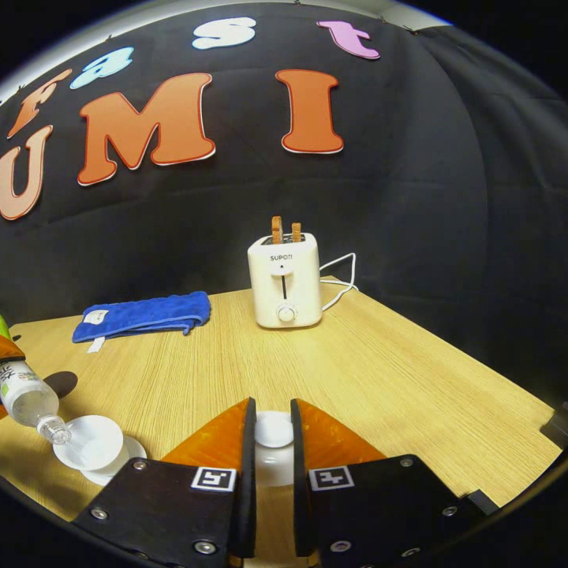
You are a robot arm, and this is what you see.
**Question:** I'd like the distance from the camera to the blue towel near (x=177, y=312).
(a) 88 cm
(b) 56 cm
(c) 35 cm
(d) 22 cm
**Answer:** b

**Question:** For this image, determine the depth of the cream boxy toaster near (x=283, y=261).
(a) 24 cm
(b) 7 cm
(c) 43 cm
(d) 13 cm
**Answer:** c

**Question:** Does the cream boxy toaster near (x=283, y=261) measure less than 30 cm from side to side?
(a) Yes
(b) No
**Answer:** a

